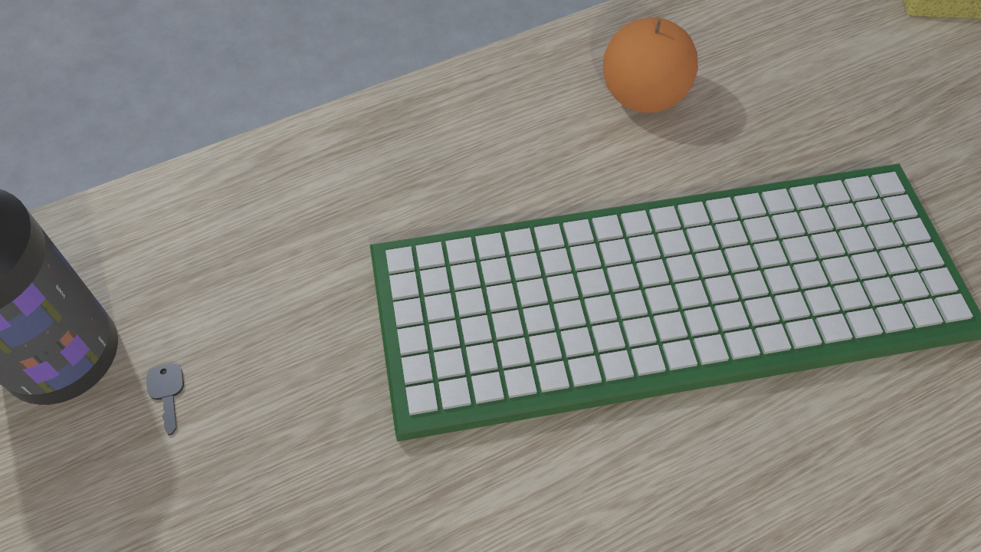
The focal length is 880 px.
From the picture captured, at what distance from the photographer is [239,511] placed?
1.572 ft

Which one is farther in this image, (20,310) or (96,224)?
(96,224)

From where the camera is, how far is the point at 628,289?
536 millimetres

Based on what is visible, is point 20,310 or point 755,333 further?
point 755,333

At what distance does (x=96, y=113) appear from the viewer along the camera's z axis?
6.165ft

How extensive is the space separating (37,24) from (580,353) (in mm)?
1972

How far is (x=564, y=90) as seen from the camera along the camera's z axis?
0.64m

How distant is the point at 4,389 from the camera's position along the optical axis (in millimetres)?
518

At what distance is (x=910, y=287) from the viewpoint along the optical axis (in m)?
0.53

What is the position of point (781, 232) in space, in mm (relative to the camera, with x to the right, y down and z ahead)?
(184, -27, 554)

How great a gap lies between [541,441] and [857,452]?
0.18m

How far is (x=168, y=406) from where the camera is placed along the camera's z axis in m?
0.51

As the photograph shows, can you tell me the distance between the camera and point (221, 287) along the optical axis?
1.818ft

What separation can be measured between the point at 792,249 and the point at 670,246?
76mm

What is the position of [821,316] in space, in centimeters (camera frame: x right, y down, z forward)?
(19.9, 2.4, 52.6)

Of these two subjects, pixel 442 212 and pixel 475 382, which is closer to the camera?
pixel 475 382

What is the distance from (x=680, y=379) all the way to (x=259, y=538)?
0.820ft

